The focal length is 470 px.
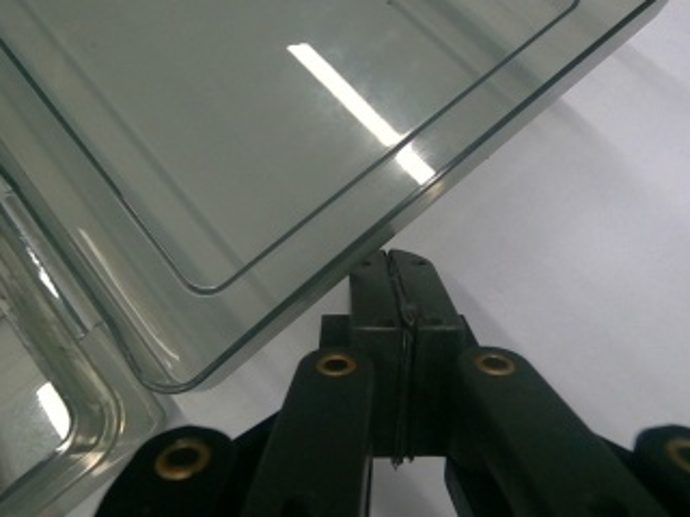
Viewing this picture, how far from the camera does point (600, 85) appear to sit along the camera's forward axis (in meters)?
0.134

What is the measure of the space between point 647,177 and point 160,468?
0.434ft

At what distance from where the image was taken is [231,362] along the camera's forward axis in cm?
10.8

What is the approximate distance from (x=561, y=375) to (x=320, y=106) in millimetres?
92

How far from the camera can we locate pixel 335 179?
122mm

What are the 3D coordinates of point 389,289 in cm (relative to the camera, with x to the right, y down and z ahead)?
(0.8, 0.6, 8.6)

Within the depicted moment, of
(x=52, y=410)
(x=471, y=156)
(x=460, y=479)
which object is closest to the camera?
(x=460, y=479)

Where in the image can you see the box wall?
(52, 356)

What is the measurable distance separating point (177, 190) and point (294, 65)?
0.049 meters

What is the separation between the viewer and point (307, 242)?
105 mm

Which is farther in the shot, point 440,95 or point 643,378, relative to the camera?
point 440,95

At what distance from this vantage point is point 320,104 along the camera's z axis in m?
0.129

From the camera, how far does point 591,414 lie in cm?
10.5

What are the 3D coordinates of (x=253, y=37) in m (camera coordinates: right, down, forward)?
(-0.027, -0.064, 0.136)

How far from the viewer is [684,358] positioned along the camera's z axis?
109 mm

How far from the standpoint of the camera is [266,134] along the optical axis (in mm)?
126

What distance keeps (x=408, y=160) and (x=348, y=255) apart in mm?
39

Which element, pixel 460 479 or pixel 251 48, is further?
pixel 251 48
